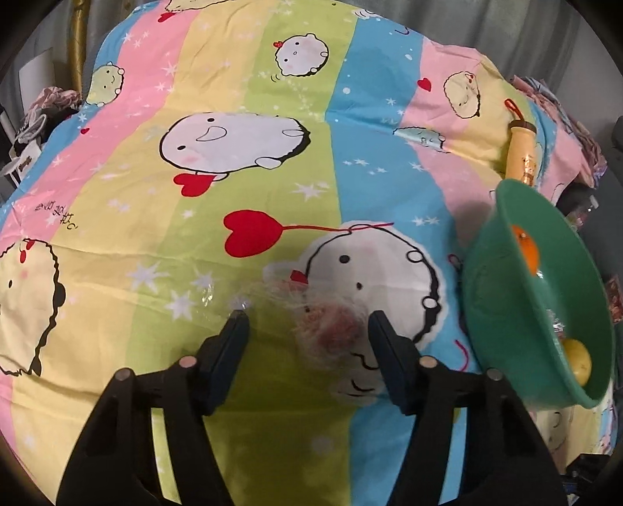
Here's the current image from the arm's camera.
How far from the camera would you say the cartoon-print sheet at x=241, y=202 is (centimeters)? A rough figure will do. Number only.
17
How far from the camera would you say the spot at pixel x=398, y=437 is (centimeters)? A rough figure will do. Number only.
9
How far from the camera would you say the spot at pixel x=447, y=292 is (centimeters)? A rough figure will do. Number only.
15
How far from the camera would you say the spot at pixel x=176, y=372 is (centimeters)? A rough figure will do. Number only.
7
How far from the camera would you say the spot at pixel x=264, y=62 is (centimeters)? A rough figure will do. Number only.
25
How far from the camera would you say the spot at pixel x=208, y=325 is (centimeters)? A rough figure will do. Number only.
11
